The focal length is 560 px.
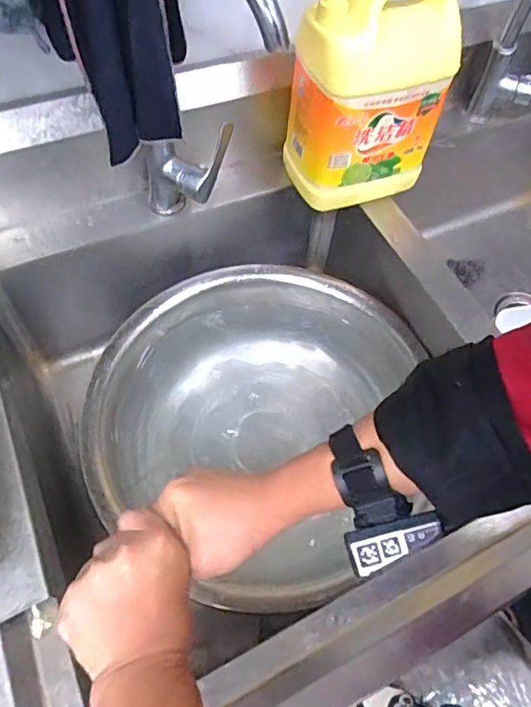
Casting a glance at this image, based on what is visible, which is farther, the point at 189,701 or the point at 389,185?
the point at 389,185

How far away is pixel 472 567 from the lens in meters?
0.556

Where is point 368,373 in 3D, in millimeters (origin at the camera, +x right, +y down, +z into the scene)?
(164, 29, 883)

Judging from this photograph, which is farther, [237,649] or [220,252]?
[220,252]

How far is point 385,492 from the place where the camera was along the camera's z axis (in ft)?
1.307

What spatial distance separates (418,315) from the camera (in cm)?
80.4

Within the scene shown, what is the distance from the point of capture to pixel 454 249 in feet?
3.638

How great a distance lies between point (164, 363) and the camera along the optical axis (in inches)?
32.80

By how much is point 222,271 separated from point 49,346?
30.8 cm

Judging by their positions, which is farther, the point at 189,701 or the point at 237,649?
the point at 237,649

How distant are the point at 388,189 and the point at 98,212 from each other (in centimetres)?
41.6

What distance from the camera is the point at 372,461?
1.292 ft

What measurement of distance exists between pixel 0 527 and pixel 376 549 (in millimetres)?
354

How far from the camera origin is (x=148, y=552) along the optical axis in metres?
0.390

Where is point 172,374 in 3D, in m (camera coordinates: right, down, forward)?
(-0.134, 0.028, 0.836)

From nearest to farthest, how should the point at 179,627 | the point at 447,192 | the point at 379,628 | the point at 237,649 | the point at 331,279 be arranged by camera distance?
1. the point at 179,627
2. the point at 379,628
3. the point at 237,649
4. the point at 331,279
5. the point at 447,192

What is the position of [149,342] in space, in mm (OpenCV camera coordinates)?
(-166, -19, 826)

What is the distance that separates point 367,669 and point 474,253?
853 mm

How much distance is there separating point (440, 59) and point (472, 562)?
22.15 inches

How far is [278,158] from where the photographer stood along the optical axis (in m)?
0.857

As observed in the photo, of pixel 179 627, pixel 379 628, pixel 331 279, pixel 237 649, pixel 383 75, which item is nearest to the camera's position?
pixel 179 627

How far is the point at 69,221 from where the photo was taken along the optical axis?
2.550 ft

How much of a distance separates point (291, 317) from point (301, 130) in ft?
0.961
